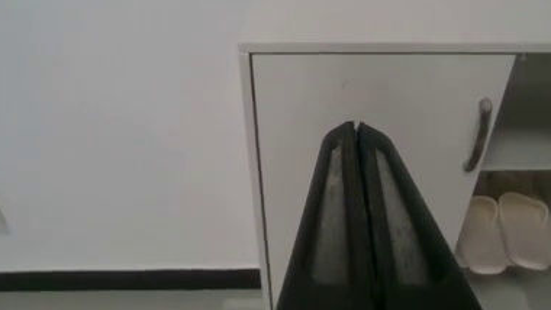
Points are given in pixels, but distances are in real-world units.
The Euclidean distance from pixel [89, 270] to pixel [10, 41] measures 22.4 inches.
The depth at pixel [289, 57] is 17.4 inches.
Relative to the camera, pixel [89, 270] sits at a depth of 44.8 inches.
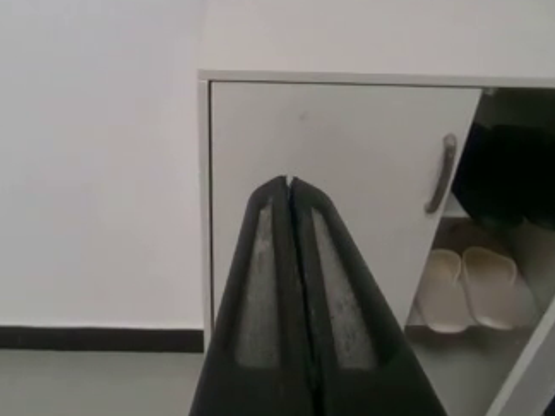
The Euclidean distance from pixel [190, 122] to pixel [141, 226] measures 9.2 inches.
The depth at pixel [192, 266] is 41.9 inches.
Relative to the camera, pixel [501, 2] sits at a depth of 27.5 inches.
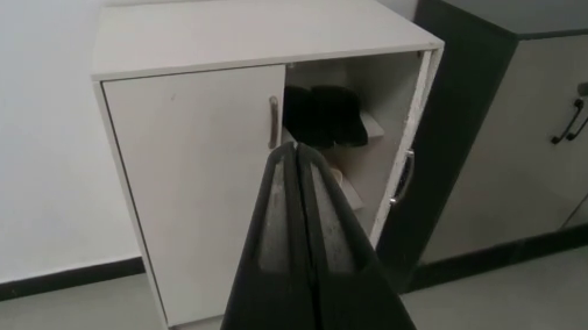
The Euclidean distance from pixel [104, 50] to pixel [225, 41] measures 6.8 inches.
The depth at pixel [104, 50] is 20.5 inches.
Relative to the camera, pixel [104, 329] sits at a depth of 39.7 inches.
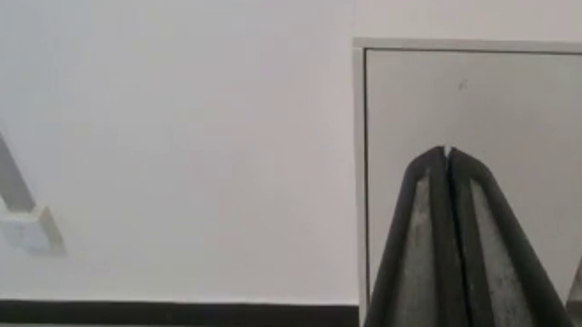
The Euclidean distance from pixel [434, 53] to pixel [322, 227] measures 23.4 inches.
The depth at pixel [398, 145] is 22.3 inches.
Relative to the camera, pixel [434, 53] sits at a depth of 19.9 inches.
